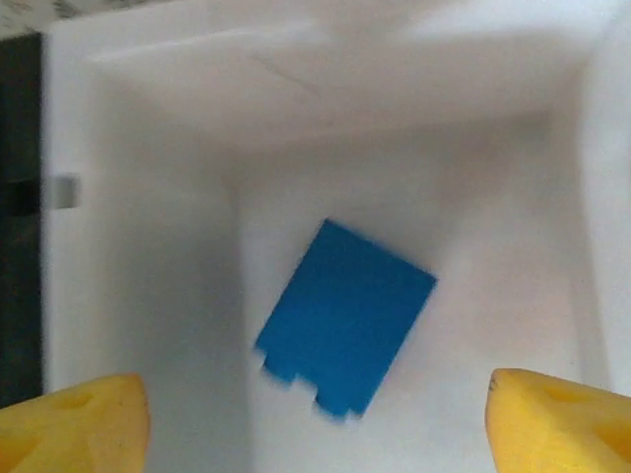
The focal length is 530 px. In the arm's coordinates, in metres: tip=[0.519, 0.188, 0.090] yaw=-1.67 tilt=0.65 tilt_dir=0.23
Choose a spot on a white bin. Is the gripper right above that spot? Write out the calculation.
White bin: at (484, 105)
Spot straight below the gripper: (353, 367)
Gap right in the image ≈ 0.037 m
Gap up in the image ≈ 0.067 m
Image right, in the arm's axes = (cos(yaw), sin(yaw)) = (cos(-1.67), sin(-1.67)) = (-0.099, -0.995)
Image up, in the arm's axes = (-sin(yaw), cos(yaw)) = (0.995, -0.099)
Move = gap right * image right + gap up * image up = 0.037 * (-0.099, -0.995) + 0.067 * (0.995, -0.099) = (0.063, -0.043) m
New position = tip + move = (0.519, 0.188) + (0.063, -0.043) = (0.582, 0.145) m
Distance to move = sqrt(0.063^2 + (-0.043)^2) = 0.076 m
Lined up (within 0.02 m)? 0.076 >= 0.02, so no
